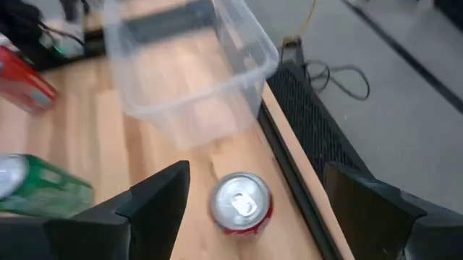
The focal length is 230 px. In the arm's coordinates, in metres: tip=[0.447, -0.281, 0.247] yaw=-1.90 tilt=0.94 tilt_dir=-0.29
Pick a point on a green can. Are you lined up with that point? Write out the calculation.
Green can: pixel (42, 192)
Where the gripper would land, going straight down: (251, 222)
Error right in the image ≈ -0.241 m
Error up in the image ≈ 0.040 m
Image right, in the arm's axes = (cos(yaw), sin(yaw)) = (cos(-1.90), sin(-1.90)) = (-0.323, -0.946)
Image up, in the arm's axes = (-sin(yaw), cos(yaw)) = (0.946, -0.323)
Move = error right * image right + error up * image up = -0.241 * (-0.323, -0.946) + 0.040 * (0.946, -0.323) = (0.116, 0.215) m
Goal = tip + move = (0.447, -0.281) + (0.116, 0.215) = (0.563, -0.066) m
Length of the move = sqrt(0.116^2 + 0.215^2) = 0.244 m
Lined up (within 0.02 m)? 0.244 >= 0.02, so no
